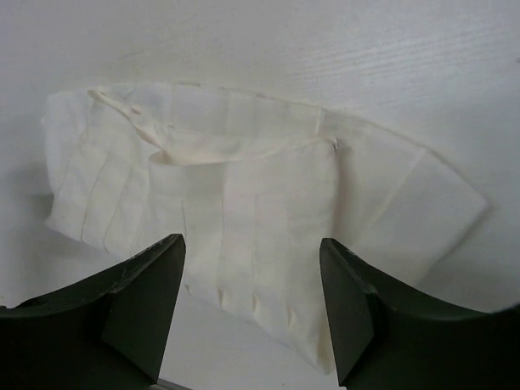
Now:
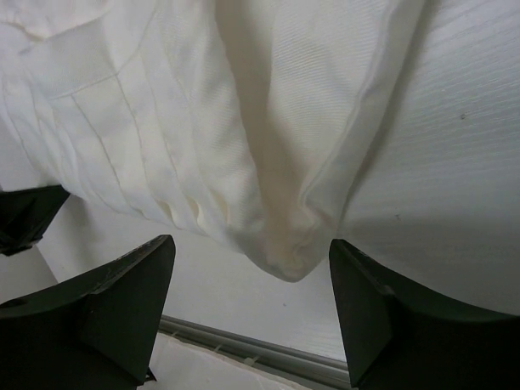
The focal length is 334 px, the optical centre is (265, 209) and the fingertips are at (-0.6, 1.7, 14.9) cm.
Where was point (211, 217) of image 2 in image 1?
[269, 315]
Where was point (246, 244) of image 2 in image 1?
[301, 347]
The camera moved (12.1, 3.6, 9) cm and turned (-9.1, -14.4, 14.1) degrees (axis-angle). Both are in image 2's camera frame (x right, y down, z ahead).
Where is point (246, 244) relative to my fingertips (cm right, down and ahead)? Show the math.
In image 1: (301, 347)
Lens distortion: small
Without the rotation = (301, 347) rotated by (9.1, 14.4, -14.1) degrees = (413, 273)
Parallax in x = 413 − 246 = 167 px
Pixels from centre = 413 − 265 = 148 px
Depth = (focal length × move right − pixels from centre × move ahead) ÷ parallax = (334 × 12.1 − 148 × 9) ÷ 167 = (4041.4 − 1332) ÷ 167 = 2709.4 ÷ 167 = 16.2 cm
Right of the camera = (x − centre x) × depth ÷ focal length = (246 − 265) × 16.2 ÷ 334 = -0.9 cm
Down from the camera = (y − centre y) × depth ÷ focal length = (244 − 209) × 16.2 ÷ 334 = 1.7 cm
From the fingertips = (right, down, depth) − fingertips = (-0.9, 1.7, 16.2) − (-0.6, 1.7, 14.9) = (-0.3, 0.0, 1.3) cm
Between the fingers? maybe
